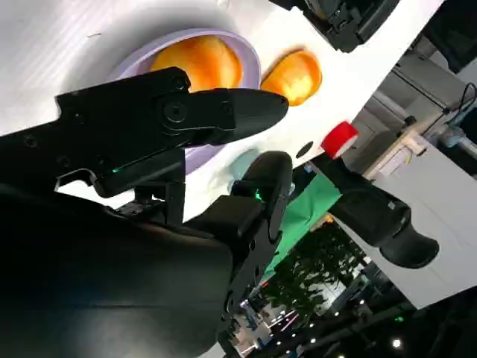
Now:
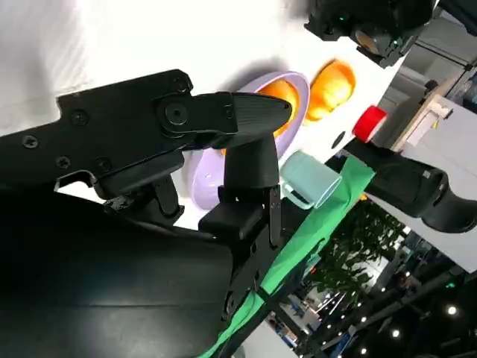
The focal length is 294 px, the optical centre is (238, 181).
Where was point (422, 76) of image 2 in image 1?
[403, 110]
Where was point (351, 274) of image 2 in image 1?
[307, 293]
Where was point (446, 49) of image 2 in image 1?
[428, 90]
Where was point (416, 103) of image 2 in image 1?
[393, 135]
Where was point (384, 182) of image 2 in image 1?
[349, 206]
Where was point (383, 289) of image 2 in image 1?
[336, 314]
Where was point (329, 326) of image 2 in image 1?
[278, 342]
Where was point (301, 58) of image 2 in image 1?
[257, 31]
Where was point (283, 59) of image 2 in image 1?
[231, 22]
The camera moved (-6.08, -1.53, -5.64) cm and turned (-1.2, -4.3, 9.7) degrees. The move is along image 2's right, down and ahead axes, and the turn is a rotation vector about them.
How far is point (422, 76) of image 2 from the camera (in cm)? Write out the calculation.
Same point in image 1: (403, 110)
Lens distortion: small
Without the rotation = (403, 110) rotated by (1.2, 4.3, -9.7) degrees = (419, 70)
Disparity in y = 70 - 76 = -6 px, too small to triangulate
Depth by eye ≈ 200.1 cm
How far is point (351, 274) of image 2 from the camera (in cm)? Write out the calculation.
Same point in image 1: (307, 293)
Lens distortion: small
Without the rotation = (307, 293) rotated by (1.2, 4.3, -9.7) degrees = (348, 273)
Disparity in x = 348 - 351 = -3 px, too small to triangulate
Depth by eye ≈ 415.9 cm
